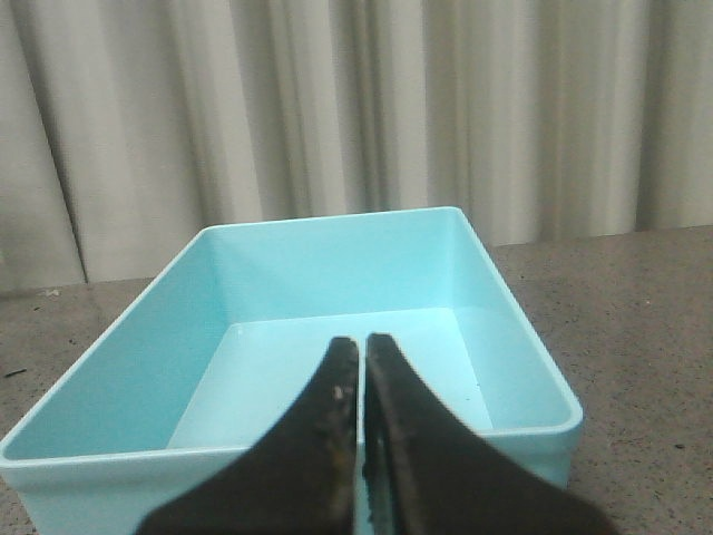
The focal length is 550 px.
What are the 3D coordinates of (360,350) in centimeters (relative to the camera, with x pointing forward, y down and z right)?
(44.6, 8.6, 0.3)

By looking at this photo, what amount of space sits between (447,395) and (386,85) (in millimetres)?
380

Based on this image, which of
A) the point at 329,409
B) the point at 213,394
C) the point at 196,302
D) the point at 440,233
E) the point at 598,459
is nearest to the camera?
the point at 329,409

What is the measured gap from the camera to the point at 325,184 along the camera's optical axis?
65.5cm

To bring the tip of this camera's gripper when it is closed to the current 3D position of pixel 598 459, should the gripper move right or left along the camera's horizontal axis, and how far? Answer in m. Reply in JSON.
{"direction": "right", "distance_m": 0.149}

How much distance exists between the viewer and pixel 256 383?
437mm

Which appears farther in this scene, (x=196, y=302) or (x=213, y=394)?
(x=196, y=302)

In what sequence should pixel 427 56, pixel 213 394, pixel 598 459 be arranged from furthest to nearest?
1. pixel 427 56
2. pixel 213 394
3. pixel 598 459

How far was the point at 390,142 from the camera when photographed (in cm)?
65.9

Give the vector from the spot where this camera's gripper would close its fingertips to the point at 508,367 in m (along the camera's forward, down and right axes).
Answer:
(0.207, 0.039, 0.089)

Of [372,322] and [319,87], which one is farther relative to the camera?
[319,87]

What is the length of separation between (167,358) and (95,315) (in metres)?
0.25

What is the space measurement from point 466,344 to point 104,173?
462 millimetres

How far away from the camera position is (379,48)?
0.63 meters

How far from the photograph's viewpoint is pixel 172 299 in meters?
0.41

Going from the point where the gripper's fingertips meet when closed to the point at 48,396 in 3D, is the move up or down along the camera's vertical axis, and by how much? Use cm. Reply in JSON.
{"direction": "down", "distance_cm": 3.8}

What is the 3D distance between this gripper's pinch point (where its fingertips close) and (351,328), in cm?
39.8

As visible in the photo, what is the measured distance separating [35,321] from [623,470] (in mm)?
571

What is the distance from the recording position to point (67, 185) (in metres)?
0.66

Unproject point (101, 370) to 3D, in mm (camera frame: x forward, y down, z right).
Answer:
(305, 69, -141)

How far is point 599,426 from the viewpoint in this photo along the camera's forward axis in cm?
36.9

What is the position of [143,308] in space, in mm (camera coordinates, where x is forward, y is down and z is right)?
(364, 41, -141)

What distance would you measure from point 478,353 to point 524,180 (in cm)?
31.0

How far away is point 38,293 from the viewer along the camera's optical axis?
0.67m

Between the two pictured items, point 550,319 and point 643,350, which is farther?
point 550,319

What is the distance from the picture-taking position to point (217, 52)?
60.7cm

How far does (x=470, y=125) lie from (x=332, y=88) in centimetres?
18.0
